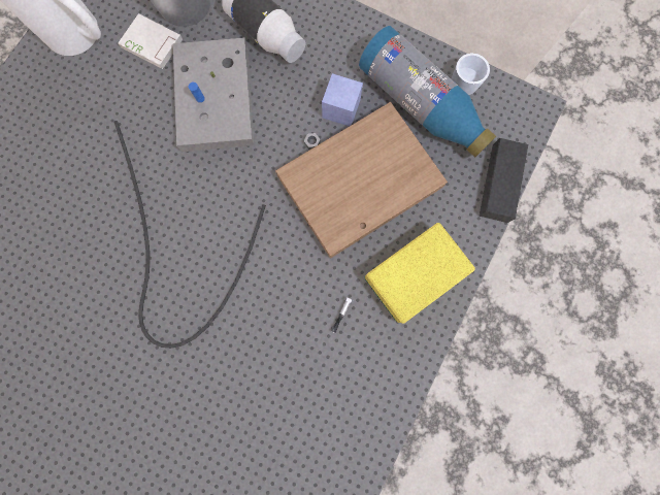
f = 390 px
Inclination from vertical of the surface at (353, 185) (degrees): 90
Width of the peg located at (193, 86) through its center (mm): 10
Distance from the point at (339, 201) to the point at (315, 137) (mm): 85
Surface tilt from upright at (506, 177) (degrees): 90
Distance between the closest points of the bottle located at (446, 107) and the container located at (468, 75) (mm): 14
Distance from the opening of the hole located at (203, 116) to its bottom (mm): 4
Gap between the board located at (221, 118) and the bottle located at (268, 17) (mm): 6
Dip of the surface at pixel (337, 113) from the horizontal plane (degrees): 90
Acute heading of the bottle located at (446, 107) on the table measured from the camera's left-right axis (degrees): 45
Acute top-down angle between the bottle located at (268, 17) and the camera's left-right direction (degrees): 45
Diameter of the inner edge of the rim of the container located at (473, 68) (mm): 32
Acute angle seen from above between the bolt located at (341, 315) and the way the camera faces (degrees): 25
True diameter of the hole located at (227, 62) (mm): 13
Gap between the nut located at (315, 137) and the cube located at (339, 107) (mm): 24
